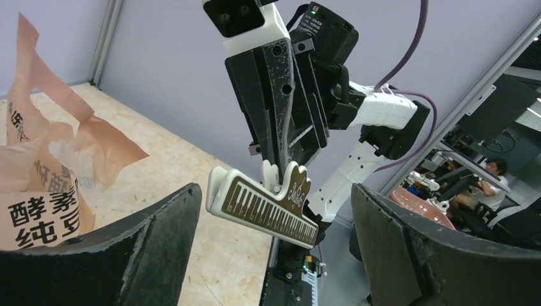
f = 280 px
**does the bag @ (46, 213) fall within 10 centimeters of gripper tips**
Nope

